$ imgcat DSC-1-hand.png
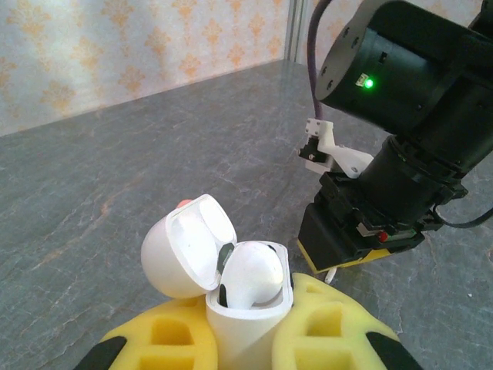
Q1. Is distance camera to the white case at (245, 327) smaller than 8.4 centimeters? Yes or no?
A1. yes

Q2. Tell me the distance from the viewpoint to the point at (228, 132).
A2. around 53.2 centimeters

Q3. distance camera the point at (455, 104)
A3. around 18.6 centimeters

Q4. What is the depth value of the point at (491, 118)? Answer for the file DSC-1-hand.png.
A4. around 17.8 centimeters

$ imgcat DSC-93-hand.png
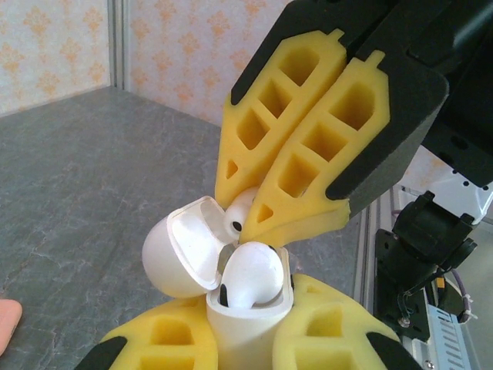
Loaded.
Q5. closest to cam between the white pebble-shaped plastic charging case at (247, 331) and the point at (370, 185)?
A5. the white pebble-shaped plastic charging case at (247, 331)

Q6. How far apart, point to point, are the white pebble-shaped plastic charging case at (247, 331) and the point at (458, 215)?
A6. around 39.1 centimeters

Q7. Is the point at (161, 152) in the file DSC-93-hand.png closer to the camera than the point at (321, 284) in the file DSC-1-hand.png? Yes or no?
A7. no

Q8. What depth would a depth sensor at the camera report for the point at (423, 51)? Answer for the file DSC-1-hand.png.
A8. around 16.8 centimeters

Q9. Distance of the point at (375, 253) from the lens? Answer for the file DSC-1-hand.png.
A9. around 27.1 centimeters

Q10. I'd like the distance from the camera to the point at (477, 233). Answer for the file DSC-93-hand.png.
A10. around 63.2 centimeters

